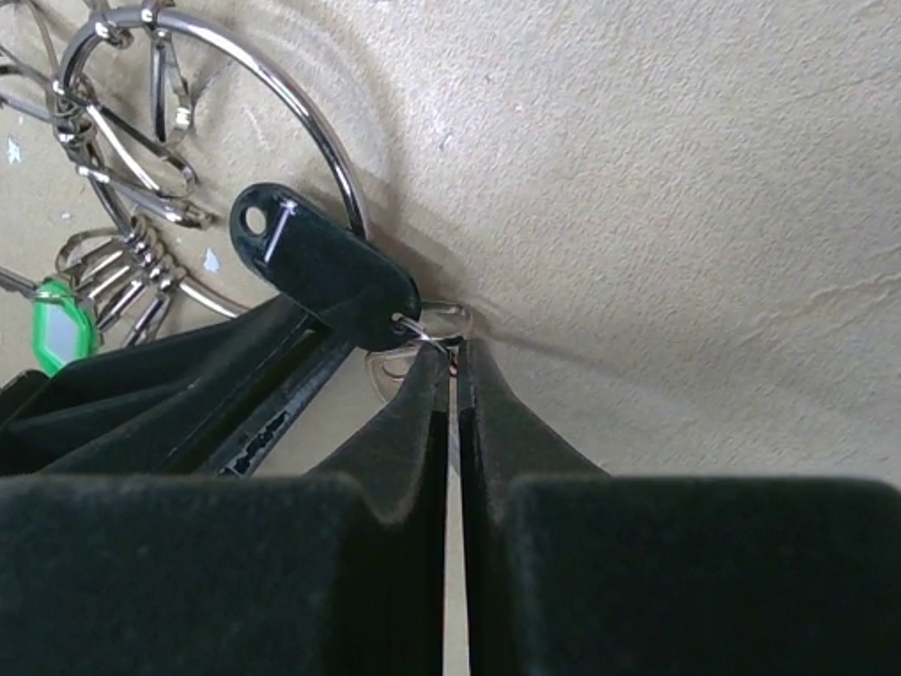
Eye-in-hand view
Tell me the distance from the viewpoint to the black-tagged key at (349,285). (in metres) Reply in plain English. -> The camera is separated from the black-tagged key at (349,285) by 0.149 metres.
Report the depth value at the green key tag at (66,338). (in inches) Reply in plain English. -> The green key tag at (66,338) lies at roughly 9.0 inches from the camera.
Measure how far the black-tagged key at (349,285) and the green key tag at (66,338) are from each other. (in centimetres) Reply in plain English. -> The direct distance between the black-tagged key at (349,285) and the green key tag at (66,338) works out to 13.6 centimetres.
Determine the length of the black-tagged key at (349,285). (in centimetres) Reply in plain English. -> The longest visible dimension of the black-tagged key at (349,285) is 4.3 centimetres.
